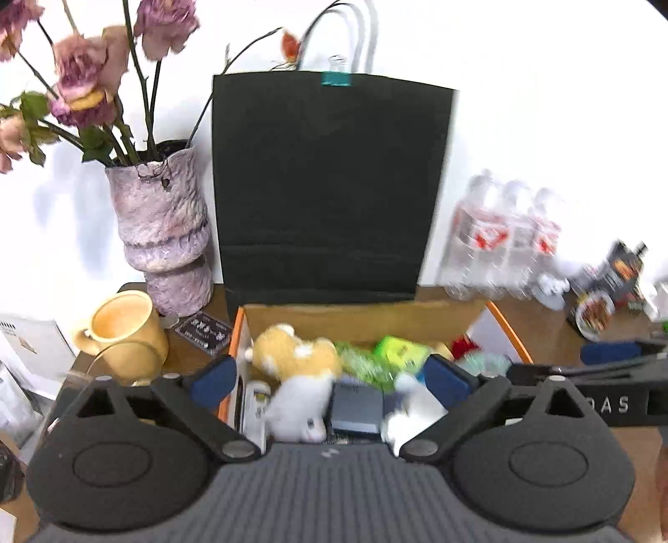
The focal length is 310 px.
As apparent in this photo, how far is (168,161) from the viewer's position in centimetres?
29.8

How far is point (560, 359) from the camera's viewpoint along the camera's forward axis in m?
0.39

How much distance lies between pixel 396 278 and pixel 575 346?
35.9cm

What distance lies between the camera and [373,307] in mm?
371

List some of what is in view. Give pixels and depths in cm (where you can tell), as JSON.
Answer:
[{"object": "purple vase", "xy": [160, 233], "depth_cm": 33.1}, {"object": "yellow-and-white plush toy", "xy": [292, 355], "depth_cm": 32.0}, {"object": "orange-edged cardboard box", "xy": [368, 319], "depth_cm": 38.0}, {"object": "yellow mug", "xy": [125, 329]}, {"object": "green transparent bottle", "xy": [363, 363]}]

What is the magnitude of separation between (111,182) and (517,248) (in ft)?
1.93

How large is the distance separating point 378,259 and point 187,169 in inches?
10.13

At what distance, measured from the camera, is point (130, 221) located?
0.32 meters

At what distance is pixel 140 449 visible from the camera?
51 millimetres

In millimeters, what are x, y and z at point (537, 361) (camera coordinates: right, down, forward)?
(311, 122, 389)

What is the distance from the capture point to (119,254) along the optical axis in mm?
476

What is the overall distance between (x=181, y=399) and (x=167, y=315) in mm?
397

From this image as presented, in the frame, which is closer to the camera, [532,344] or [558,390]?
[558,390]

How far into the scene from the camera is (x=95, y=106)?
0.575ft

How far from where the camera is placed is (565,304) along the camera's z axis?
50.5cm

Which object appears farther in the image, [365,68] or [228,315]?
[228,315]

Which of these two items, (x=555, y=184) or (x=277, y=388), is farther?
(x=555, y=184)

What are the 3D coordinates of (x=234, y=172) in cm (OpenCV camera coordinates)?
(-10.5, -11.6, 30.7)
